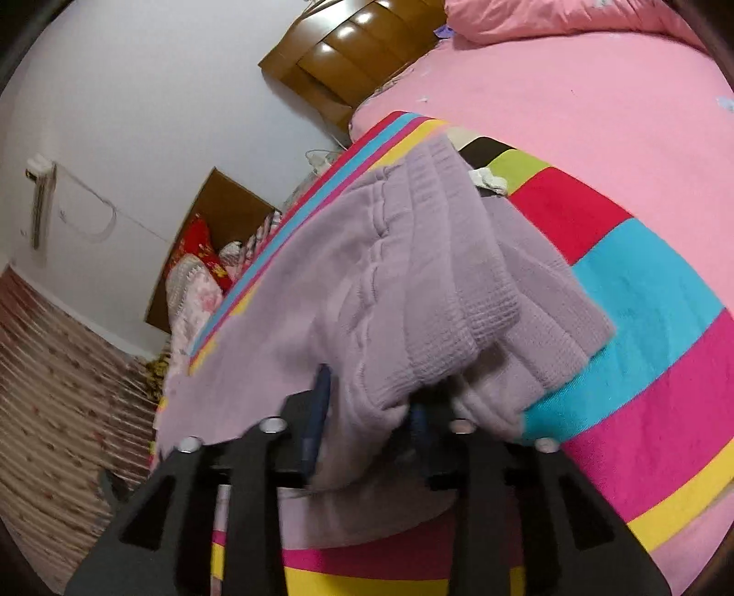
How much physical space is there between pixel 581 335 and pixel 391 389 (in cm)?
7.5

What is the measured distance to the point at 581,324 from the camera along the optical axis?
3.34 inches

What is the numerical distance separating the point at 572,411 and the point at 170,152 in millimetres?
1889

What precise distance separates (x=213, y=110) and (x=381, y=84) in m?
0.91

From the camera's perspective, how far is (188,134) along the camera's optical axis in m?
1.15

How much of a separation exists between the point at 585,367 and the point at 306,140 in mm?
1636

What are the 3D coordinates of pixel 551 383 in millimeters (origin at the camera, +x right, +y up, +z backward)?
(67, -29, -85)

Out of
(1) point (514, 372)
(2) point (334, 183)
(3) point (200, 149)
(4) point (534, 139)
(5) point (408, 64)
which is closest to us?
(1) point (514, 372)

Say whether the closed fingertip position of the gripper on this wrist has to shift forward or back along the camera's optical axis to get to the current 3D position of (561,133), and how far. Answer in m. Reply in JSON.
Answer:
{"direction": "forward", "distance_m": 0.124}

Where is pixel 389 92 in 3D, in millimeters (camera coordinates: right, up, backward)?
(87, 839, -898)

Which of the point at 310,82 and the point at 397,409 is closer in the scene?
the point at 397,409

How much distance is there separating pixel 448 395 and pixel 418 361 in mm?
20

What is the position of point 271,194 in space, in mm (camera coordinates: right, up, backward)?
(-574, 647, -1532)

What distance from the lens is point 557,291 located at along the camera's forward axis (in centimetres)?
9.4

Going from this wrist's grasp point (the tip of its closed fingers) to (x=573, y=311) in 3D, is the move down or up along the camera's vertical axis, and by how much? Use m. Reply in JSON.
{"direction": "up", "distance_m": 0.033}

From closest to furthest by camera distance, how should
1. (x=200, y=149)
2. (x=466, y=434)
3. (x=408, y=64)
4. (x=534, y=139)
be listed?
(x=466, y=434) < (x=534, y=139) < (x=408, y=64) < (x=200, y=149)

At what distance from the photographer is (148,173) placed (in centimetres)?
120.9

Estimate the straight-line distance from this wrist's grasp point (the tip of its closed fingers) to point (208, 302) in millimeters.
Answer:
1348

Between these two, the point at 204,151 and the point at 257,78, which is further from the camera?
the point at 204,151

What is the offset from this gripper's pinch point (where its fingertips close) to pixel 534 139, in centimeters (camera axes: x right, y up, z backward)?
(22.3, 25.8, -15.7)

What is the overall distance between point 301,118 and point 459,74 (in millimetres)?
994

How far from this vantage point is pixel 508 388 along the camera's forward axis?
9.2 cm

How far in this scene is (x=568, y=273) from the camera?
0.10 meters

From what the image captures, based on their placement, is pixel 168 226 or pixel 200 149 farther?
pixel 168 226

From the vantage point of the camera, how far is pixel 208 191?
1389 mm

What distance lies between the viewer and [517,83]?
0.37m

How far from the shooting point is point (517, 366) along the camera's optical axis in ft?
0.31
